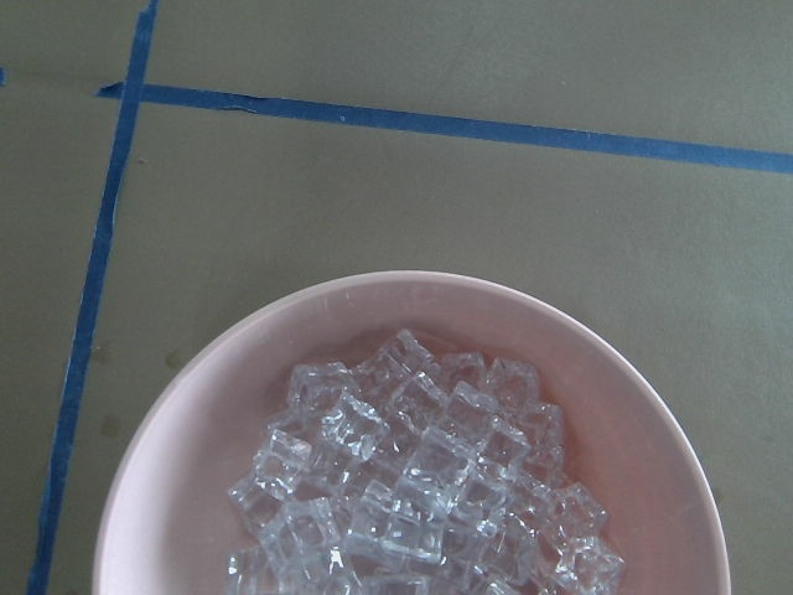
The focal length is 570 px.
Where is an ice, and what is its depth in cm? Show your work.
Pixel: (353, 424)
Opposite edges: (329, 411), (378, 440)
Apparent span = √((378 - 329)² + (440 - 411)²) = 57 px
True span ≈ 2.4 cm
Distance from the camera = focal length · true span / apparent span = 570 · 2.4 / 57 = 24.0 cm
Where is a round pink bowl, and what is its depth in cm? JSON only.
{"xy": [171, 527], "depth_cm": 22.0}
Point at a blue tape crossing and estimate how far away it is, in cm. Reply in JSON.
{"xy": [136, 71], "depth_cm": 30.8}
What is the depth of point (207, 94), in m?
0.306
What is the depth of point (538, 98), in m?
0.302
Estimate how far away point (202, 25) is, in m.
0.311
